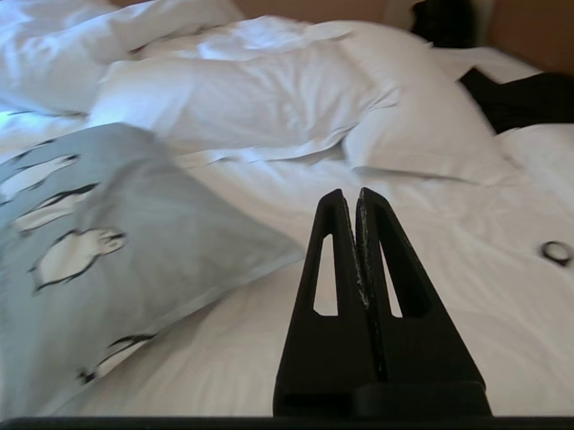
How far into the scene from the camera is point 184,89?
94.6 cm

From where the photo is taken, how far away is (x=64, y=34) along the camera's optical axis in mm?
1095

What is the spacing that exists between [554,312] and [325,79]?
73.8cm

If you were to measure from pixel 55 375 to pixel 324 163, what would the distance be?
718mm

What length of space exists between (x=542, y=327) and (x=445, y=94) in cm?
63.8

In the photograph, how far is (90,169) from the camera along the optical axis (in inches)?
23.96

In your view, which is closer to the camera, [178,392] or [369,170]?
[178,392]

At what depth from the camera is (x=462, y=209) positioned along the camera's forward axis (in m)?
0.824

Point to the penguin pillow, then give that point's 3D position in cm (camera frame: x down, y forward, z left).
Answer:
(122, 257), at (5.2, 48.9, 19.8)

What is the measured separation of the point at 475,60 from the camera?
5.140ft

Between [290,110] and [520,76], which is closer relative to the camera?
[290,110]

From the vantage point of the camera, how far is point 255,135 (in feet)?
3.173

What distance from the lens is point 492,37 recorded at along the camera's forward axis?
1.766m

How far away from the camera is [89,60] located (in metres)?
1.085

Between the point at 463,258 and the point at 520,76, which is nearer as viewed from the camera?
the point at 463,258

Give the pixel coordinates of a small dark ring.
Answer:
[556,251]

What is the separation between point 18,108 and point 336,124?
34.41 inches

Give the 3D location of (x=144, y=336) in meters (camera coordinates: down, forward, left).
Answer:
(0.143, 0.472, 0.167)

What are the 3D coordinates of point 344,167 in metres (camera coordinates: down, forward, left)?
(-0.120, 0.968, -0.147)
